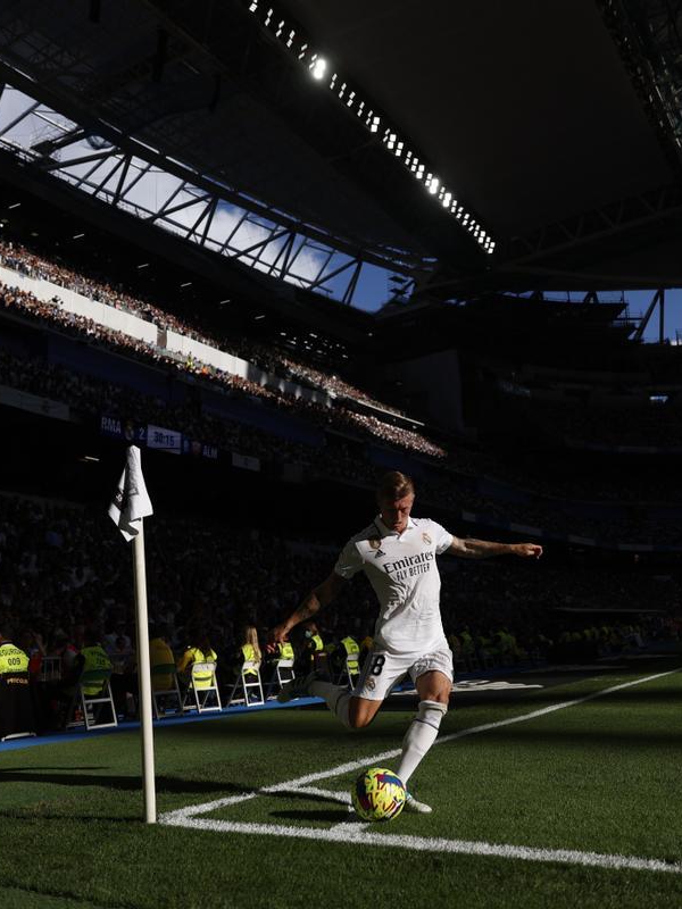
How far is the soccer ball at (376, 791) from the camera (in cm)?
441.0
